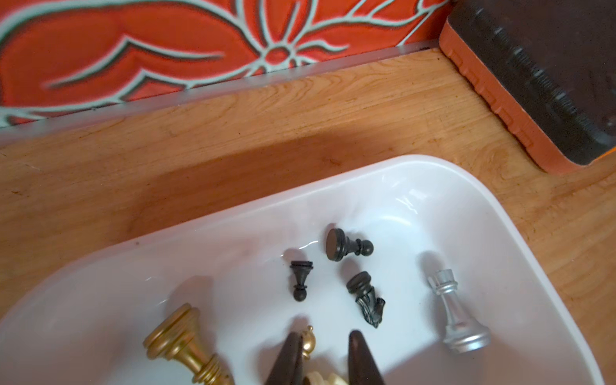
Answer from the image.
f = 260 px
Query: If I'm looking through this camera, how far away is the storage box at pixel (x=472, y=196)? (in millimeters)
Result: 152 millimeters
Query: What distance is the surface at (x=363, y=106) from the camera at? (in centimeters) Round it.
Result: 25 centimeters
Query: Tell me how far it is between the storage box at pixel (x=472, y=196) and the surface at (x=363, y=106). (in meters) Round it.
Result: 0.13 meters
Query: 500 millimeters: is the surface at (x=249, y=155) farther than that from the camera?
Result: no
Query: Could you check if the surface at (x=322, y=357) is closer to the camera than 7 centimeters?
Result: no
